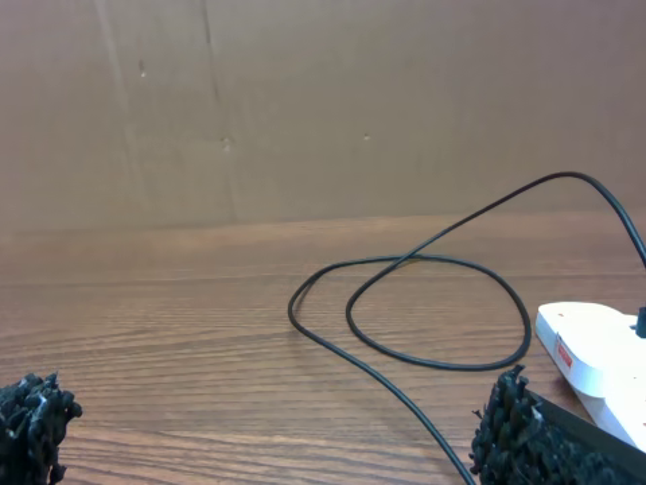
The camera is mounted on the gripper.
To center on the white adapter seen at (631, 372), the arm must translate right.
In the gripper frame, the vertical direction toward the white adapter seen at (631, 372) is down.
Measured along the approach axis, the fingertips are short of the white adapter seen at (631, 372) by 13.9cm.
